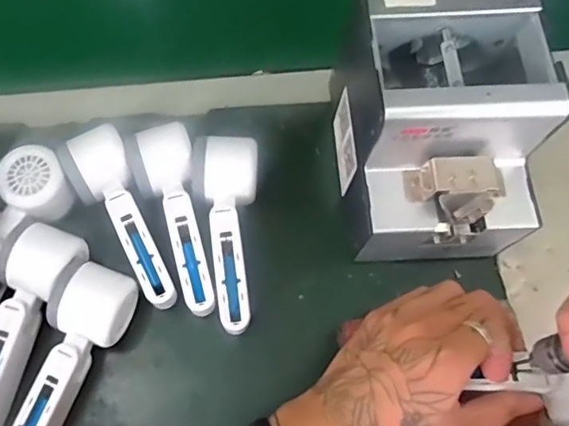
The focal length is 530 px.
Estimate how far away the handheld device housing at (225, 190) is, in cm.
44.4
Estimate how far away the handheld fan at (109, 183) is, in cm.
44.9
